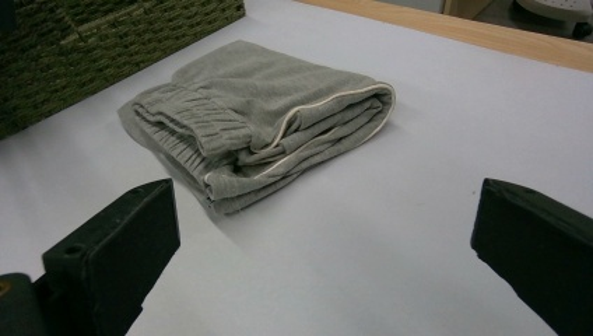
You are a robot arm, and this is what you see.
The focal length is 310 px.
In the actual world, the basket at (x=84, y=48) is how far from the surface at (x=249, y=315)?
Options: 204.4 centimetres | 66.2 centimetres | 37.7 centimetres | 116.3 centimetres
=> 37.7 centimetres
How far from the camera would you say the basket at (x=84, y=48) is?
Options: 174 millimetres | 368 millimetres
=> 368 millimetres
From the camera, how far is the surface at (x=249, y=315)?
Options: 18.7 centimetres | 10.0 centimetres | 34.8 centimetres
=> 18.7 centimetres
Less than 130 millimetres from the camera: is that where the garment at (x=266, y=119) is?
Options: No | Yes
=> No
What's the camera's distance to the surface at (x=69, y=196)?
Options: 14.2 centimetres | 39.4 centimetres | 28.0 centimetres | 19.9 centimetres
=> 28.0 centimetres
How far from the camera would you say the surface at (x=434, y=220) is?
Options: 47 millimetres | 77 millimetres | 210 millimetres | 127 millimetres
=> 210 millimetres
